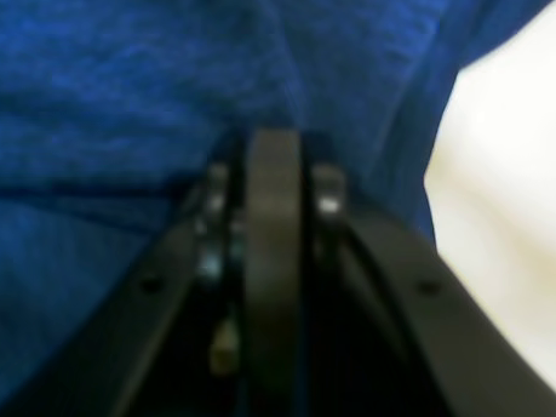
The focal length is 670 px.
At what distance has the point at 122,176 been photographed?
122 mm

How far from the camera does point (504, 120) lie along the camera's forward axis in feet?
0.471

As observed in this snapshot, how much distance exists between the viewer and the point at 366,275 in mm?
91

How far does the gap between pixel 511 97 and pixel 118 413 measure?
11.1 centimetres

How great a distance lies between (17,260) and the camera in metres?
0.122

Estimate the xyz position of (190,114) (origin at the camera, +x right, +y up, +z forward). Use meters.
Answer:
(-0.016, 0.017, 0.120)

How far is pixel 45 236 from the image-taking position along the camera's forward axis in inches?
4.83

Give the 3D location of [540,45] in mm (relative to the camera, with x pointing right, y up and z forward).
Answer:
(56, 34, 141)

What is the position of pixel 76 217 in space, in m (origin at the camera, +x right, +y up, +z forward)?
(-0.037, -0.002, 0.123)

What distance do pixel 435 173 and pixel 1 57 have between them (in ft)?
0.289

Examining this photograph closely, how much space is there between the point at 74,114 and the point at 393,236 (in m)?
0.061

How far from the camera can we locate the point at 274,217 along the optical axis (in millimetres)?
96

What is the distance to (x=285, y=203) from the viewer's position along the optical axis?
98mm

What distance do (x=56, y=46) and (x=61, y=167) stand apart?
0.069 feet

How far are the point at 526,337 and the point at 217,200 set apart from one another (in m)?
0.092

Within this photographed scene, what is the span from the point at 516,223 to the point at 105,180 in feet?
0.294

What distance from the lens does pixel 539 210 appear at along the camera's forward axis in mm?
149

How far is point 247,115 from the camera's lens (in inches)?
4.73
